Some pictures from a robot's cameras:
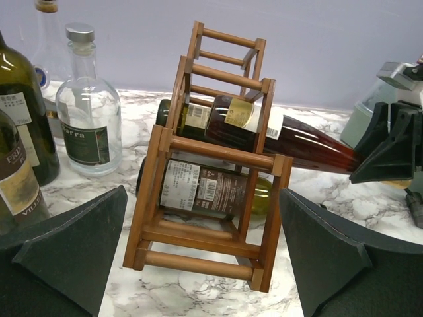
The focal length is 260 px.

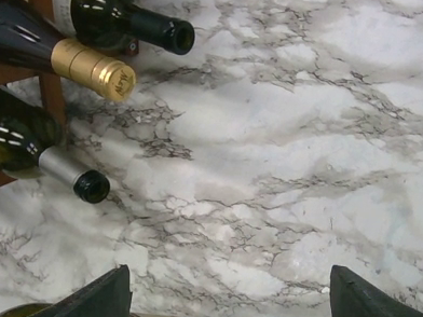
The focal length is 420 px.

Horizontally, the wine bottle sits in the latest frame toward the left.
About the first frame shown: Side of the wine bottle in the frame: left.
